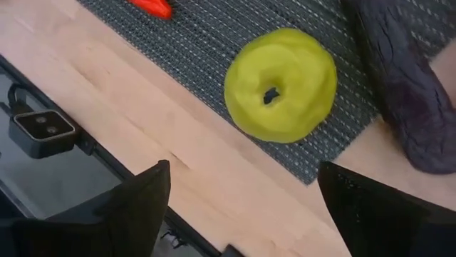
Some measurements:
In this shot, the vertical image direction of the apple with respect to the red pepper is down.
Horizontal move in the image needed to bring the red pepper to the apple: right.
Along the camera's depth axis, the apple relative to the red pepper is closer.
